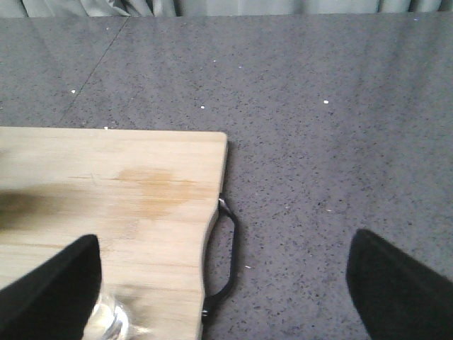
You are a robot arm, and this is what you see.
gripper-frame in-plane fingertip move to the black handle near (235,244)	right: 0.7 centimeters and down: 9.7 centimeters
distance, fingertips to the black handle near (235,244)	17.9 centimeters
